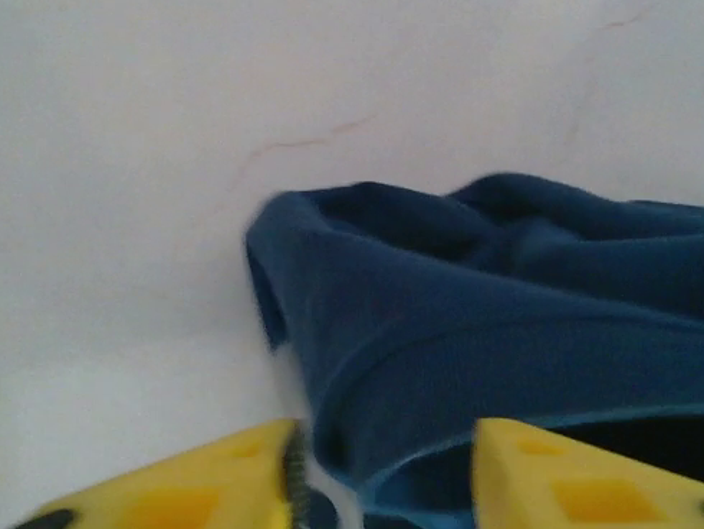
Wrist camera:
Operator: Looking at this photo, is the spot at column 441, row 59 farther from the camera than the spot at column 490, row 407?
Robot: yes
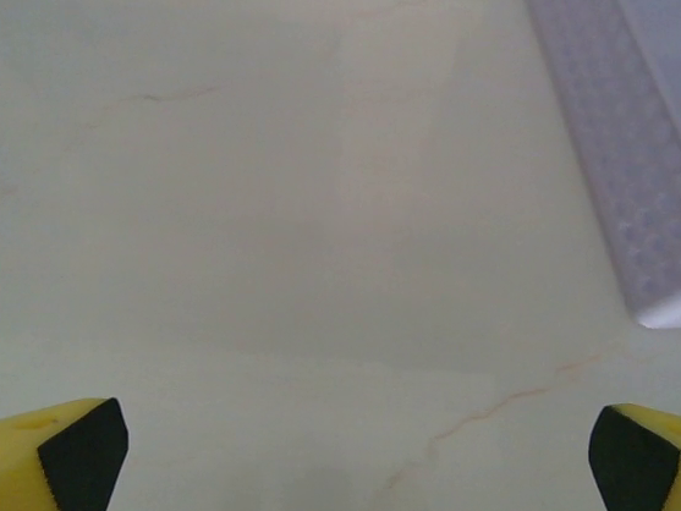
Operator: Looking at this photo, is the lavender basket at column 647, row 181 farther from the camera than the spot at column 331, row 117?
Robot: no
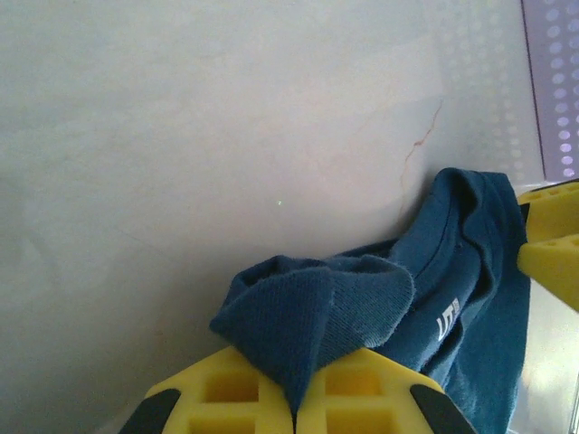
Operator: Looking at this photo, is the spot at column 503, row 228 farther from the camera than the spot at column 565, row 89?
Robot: no
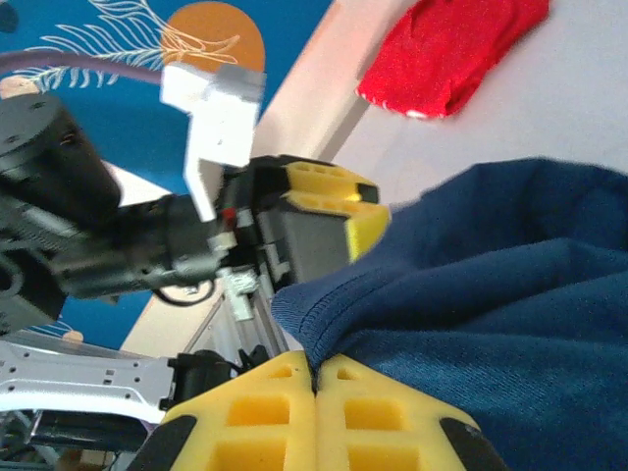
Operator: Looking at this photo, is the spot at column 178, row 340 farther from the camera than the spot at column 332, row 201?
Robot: yes
